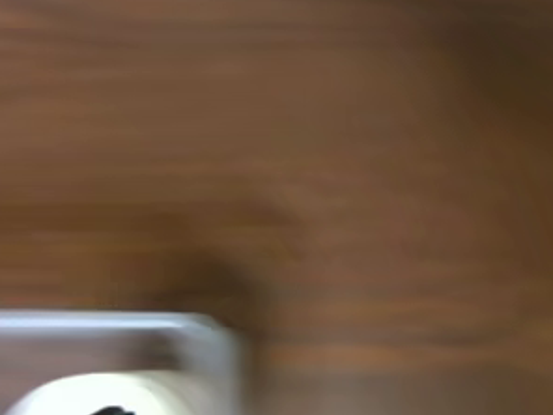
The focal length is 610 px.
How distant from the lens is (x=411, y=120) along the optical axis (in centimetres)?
34.8

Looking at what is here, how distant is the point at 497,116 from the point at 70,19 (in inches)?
10.20

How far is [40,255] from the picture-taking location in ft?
1.220

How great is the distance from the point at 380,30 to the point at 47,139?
0.668ft

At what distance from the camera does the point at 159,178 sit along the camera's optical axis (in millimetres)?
367

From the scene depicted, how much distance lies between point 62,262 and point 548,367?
28.1cm

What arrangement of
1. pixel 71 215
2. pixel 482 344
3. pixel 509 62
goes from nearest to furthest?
pixel 482 344 < pixel 509 62 < pixel 71 215

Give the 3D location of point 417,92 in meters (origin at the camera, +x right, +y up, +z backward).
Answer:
(0.083, 0.067, -0.350)

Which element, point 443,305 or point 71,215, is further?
point 71,215

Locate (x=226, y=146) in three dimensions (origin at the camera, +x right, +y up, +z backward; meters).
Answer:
(-0.027, 0.035, -0.364)

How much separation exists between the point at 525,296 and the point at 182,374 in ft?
0.649

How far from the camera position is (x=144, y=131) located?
37.3 cm

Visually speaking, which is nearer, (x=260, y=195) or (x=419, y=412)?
(x=419, y=412)

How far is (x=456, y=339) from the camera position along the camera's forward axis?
0.325 m

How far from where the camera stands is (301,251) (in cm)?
34.7

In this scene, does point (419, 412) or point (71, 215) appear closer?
point (419, 412)

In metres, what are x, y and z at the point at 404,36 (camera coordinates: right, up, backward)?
(0.076, 0.101, -0.356)

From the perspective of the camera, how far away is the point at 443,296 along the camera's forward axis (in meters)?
0.330

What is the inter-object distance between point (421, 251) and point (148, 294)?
0.512ft

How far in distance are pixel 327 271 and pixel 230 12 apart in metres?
0.165

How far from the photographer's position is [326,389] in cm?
33.4

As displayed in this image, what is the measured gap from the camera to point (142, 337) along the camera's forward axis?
0.354m

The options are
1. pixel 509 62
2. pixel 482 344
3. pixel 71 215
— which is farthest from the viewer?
pixel 71 215
